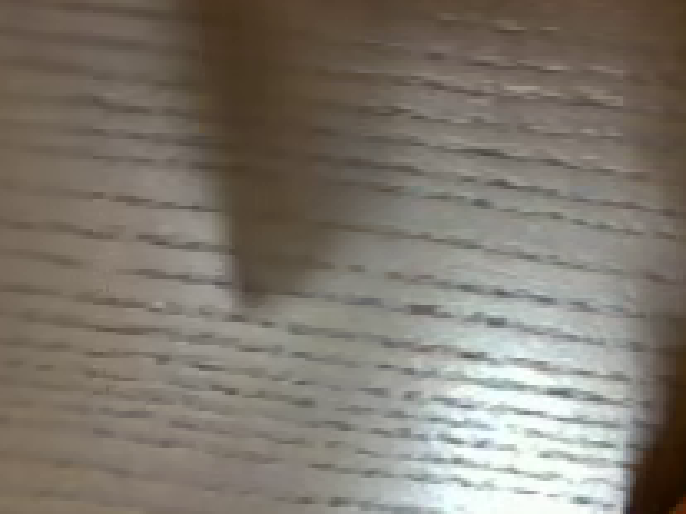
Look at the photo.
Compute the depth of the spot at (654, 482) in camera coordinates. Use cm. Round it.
That's 14 centimeters.
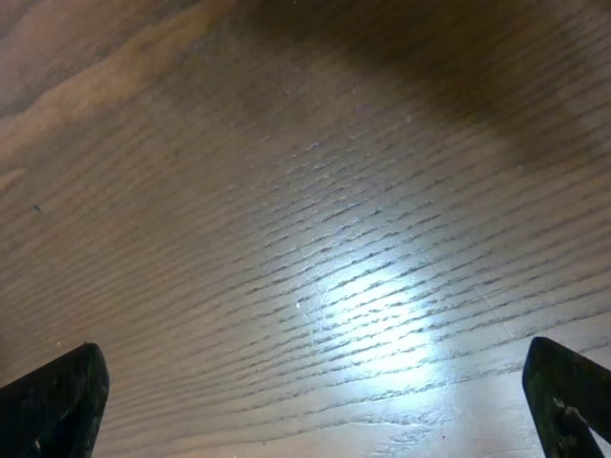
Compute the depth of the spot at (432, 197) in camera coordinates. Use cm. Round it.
That's 15 centimeters.
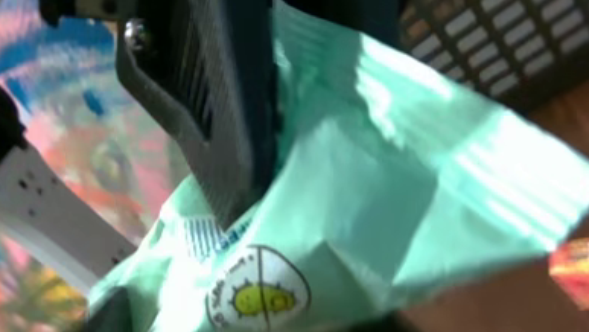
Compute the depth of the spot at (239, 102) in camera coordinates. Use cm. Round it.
That's 7 centimeters.
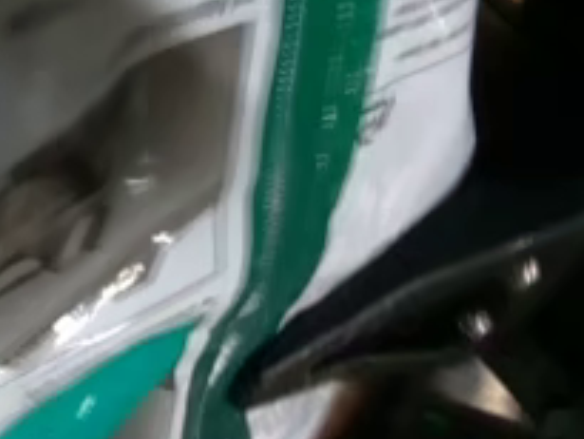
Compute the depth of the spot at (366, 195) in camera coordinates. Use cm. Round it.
That's 16 centimeters.
